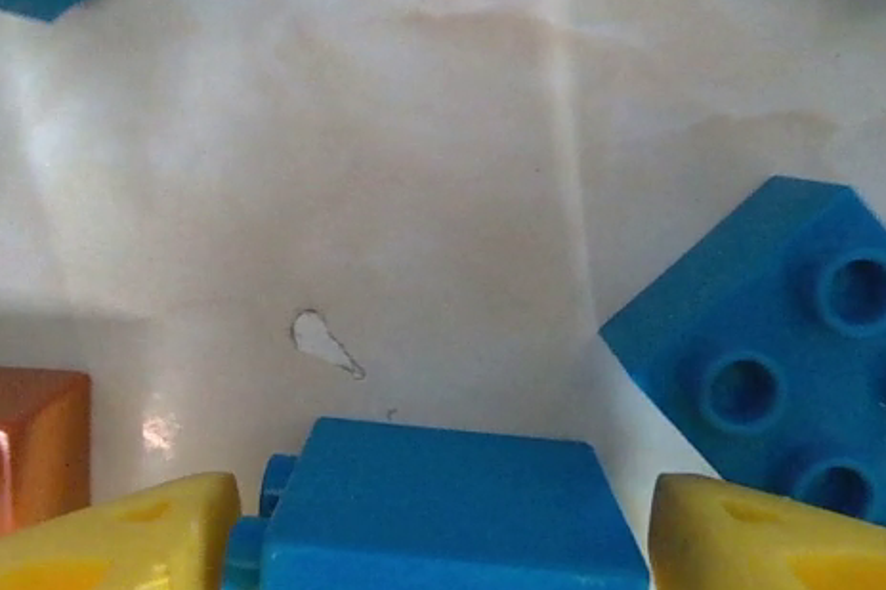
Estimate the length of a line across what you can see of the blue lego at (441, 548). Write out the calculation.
Actual size ≈ 3.7 cm
Edges: (264, 548), (636, 548)
Apparent size = 636 - 264 = 372 px
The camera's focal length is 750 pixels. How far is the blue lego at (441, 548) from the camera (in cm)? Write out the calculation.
Depth = focal length * actual size / apparent size = 750 * 3.7 / 372 = 7.5 cm
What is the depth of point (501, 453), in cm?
9.7
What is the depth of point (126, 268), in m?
0.101
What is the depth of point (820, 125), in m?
0.098
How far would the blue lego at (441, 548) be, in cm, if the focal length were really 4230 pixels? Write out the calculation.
Depth = focal length * actual size / apparent size = 4230 * 3.7 / 372 = 42.1 cm
